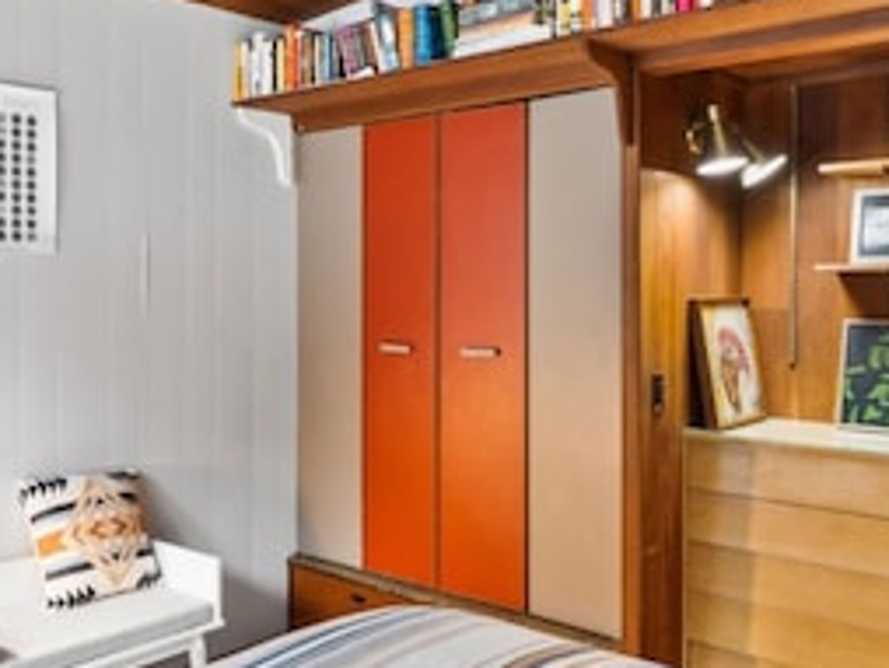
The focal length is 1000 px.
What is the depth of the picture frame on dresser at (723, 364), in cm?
272.5
